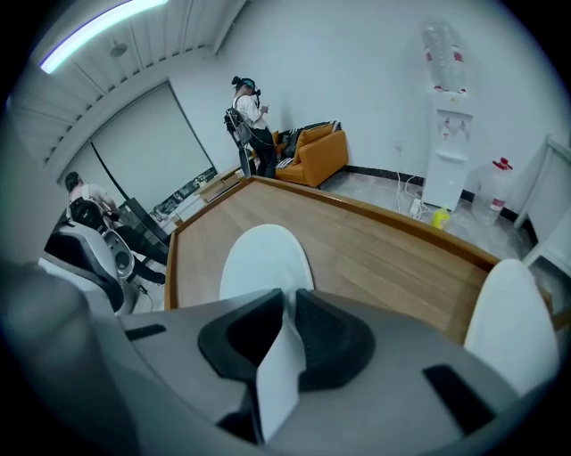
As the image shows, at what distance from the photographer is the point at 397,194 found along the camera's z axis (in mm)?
1035

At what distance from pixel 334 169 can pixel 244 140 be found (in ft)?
3.392

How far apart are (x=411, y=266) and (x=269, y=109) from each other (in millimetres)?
2606

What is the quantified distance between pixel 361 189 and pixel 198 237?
4.714 feet

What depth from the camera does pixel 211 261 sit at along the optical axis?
195mm

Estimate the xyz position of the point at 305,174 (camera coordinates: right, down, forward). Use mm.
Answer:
(150, -489, 1232)

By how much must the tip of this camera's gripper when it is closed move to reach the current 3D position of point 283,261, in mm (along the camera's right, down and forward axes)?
(0, -14, 35)

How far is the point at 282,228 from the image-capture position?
184 mm

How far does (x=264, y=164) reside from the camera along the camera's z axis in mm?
1617

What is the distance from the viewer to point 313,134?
1.087 metres

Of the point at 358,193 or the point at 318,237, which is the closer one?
the point at 318,237

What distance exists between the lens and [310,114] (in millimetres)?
1406

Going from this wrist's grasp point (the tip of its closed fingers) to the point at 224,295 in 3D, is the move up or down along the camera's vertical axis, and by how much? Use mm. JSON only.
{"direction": "down", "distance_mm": 30}

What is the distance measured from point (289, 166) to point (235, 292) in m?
1.444

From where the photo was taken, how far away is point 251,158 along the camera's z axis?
1.410 metres

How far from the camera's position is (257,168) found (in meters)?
1.649

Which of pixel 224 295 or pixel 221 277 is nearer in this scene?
pixel 224 295

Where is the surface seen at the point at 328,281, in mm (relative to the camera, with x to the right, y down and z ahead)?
(39, 57, 125)

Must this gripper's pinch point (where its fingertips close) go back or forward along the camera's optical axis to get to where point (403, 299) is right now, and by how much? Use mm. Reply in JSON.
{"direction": "back", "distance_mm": 20}

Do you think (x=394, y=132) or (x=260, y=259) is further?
(x=394, y=132)

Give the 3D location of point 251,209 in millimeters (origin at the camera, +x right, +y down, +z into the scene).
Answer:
(-81, -32, 273)

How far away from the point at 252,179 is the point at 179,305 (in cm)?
36.1

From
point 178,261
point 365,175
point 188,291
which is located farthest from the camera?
point 365,175

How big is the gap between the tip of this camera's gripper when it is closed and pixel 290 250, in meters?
0.048

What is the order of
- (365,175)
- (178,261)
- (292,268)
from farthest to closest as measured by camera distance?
(365,175), (178,261), (292,268)

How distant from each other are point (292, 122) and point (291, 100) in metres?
0.329

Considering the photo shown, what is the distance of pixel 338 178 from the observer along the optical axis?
1.559 metres
